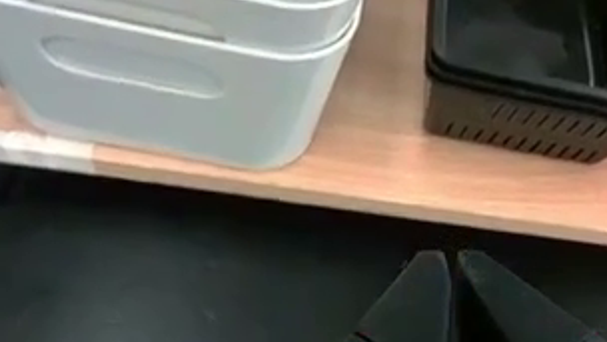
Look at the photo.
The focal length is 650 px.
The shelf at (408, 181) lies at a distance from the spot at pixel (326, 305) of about 6.9 cm.
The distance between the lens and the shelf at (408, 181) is 28.6 cm.
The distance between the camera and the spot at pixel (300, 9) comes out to 19.7 cm.
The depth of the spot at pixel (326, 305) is 30.2 cm.
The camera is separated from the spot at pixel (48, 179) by 32.3 cm.
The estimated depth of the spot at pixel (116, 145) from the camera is 28.4 cm.
